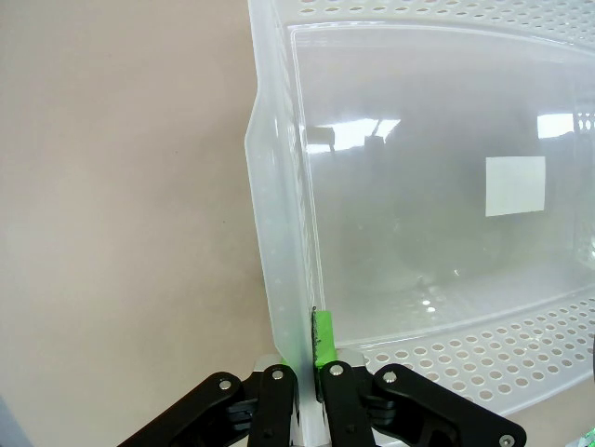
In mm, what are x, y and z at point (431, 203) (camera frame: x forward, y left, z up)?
(189, -80, 15)

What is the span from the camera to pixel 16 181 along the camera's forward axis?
20.7 cm

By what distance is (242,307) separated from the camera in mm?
215

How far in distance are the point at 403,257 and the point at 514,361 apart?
97 millimetres

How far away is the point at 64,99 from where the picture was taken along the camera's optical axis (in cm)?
18.9

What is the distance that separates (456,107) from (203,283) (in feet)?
0.630

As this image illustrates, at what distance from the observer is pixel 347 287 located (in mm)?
206

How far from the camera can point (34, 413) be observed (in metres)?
0.276

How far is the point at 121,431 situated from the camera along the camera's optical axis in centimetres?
26.0

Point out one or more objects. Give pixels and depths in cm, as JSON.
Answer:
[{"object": "white label", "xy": [515, 185], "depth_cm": 18.1}]

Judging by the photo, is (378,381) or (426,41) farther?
(426,41)

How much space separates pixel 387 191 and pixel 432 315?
0.088 metres

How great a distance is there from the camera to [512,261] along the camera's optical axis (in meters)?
0.193

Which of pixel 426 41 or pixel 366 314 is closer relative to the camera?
pixel 426 41

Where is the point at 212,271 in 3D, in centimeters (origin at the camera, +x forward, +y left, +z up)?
(21.0, 5.4, -2.7)

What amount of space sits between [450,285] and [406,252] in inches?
1.50

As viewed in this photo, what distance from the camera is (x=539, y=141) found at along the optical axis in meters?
0.175

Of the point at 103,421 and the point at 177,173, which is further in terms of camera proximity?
the point at 103,421
